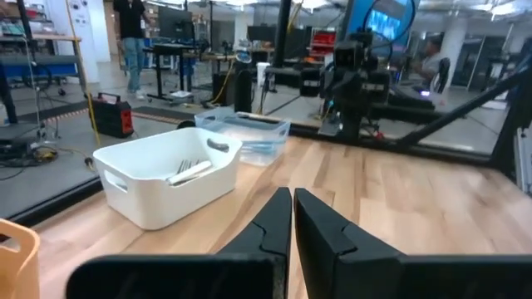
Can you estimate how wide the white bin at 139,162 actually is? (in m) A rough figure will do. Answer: 0.20
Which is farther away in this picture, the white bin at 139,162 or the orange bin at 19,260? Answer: white bin
